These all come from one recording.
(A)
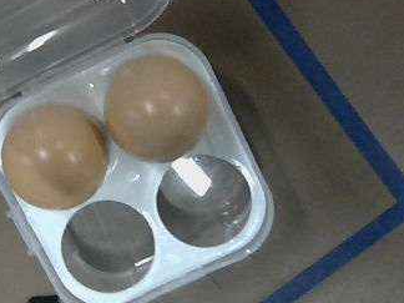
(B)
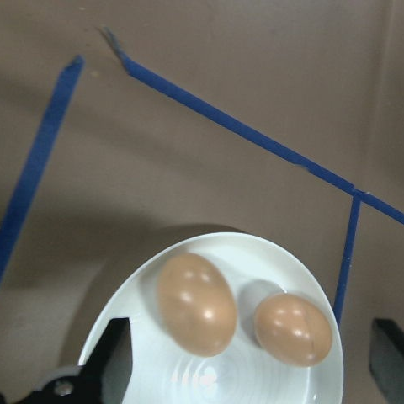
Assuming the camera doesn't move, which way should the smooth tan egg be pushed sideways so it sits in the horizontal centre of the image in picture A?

right

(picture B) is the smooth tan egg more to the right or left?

right

